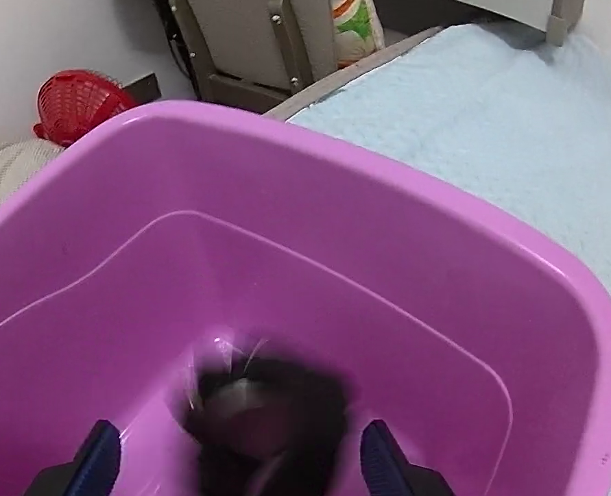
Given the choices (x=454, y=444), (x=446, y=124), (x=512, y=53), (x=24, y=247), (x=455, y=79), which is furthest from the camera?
(x=512, y=53)

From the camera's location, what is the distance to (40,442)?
202mm

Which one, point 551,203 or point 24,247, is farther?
point 551,203

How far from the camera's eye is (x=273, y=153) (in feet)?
0.577

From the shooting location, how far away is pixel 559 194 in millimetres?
412

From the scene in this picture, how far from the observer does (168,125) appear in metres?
0.195

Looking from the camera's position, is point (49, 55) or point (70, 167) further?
point (49, 55)

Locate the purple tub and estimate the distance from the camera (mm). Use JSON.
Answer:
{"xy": [376, 192], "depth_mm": 158}

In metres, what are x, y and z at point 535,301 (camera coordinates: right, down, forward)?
(0.083, 0.015, 0.133)

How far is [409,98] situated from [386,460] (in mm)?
508

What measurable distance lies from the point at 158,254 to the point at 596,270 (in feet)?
1.290

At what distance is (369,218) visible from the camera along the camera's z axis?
16.8 cm

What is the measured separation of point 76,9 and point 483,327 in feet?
3.863

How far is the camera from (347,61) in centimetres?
70.9

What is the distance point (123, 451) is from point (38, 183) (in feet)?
0.647

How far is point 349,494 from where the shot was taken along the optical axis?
0.774ft

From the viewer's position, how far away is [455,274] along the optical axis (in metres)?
0.156

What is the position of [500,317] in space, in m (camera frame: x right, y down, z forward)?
(0.076, 0.023, 0.150)
